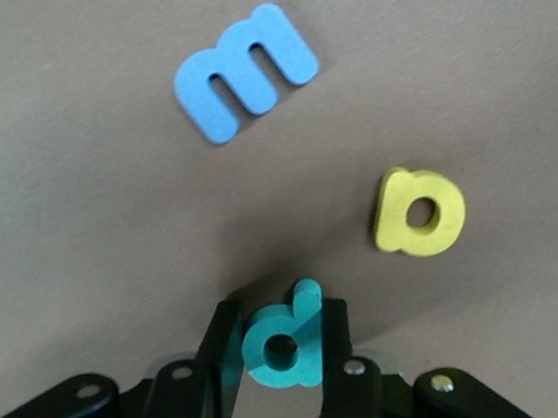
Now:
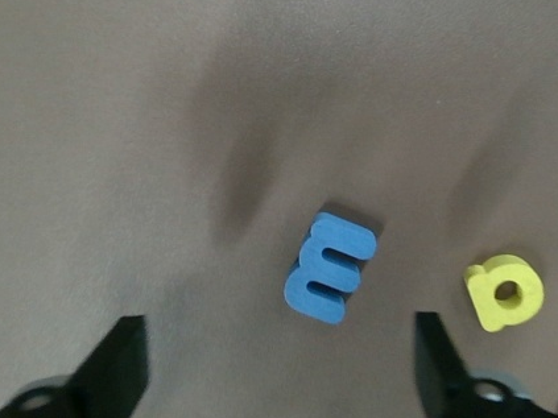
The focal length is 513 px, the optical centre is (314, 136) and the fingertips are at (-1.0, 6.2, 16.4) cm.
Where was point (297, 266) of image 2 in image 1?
[212, 47]
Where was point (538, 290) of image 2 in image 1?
[457, 227]
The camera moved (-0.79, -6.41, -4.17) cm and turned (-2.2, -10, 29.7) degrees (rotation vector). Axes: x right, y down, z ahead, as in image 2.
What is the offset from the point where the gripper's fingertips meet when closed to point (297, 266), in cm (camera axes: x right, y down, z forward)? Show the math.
In image 1: (212, 47)
Lens distortion: small
With the camera's turn undone = (212, 47) rotated by (2.2, 10, -29.7) degrees = (264, 69)
Shift in y = 69 - 266 = -197 px
Pixels from centre = 69 - 136 = -67 px
Depth = (focal length * move down - pixels from centre * move ahead) / shift = (513 * (-6.41) - (-67) * (-4.17)) / (-197) = (-3288.33 - 279.39) / (-197) = -3567.72 / (-197) = 18.1 cm
Right of the camera = (x - centre x) * depth / focal length = (297 - 314) * 18.1 / 513 = -0.6 cm
Down from the camera = (y - centre y) * depth / focal length = (266 - 136) * 18.1 / 513 = 4.6 cm
From the fingertips = (right, down, depth) - fingertips = (-0.6, 4.6, 18.1) - (-1.0, 6.2, 16.4) = (0.4, -1.6, 1.7) cm
Would the fingertips close on that exact spot? no
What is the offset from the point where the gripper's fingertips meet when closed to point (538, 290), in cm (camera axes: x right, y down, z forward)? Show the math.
In image 1: (457, 227)
Lens distortion: small
With the camera's turn undone = (457, 227) rotated by (2.2, 10, -29.7) degrees = (579, 101)
Shift in y = 101 - 290 = -189 px
Pixels from centre = 101 - 136 = -35 px
Depth = (focal length * move down - pixels from centre * move ahead) / shift = (513 * (-6.41) - (-35) * (-4.17)) / (-189) = (-3288.33 - 145.95) / (-189) = -3434.28 / (-189) = 18.2 cm
Right of the camera = (x - centre x) * depth / focal length = (538 - 314) * 18.2 / 513 = 7.9 cm
Down from the camera = (y - centre y) * depth / focal length = (290 - 136) * 18.2 / 513 = 5.5 cm
From the fingertips = (right, down, depth) - fingertips = (7.9, 5.5, 18.2) - (-1.0, 6.2, 16.4) = (8.9, -0.7, 1.8) cm
Would the fingertips close on that exact spot? no
